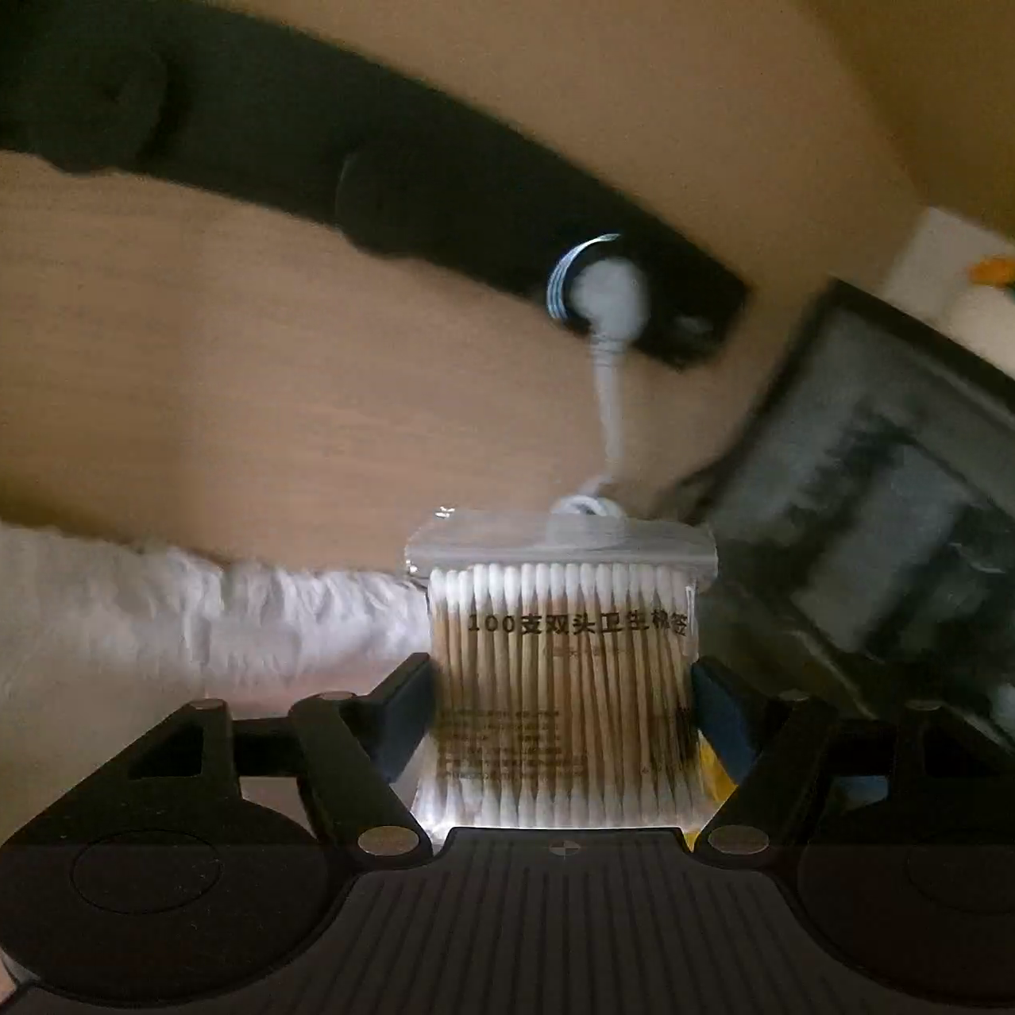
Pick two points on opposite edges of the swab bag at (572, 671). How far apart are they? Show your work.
Actual size ≈ 5.7 cm
Edge pixels: (438, 675), (690, 668)
Apparent size = √((690 − 438)² + (675 − 668)²) = 252 px
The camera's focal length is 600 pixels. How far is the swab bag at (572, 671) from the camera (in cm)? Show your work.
Depth = focal length × actual size ÷ apparent size = 600 × 5.7 ÷ 252 = 13.6 cm
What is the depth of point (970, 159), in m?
0.35
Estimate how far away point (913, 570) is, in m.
0.31
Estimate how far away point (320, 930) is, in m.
0.04
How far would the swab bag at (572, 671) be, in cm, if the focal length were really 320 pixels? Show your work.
Depth = focal length × actual size ÷ apparent size = 320 × 5.7 ÷ 252 = 7.2 cm
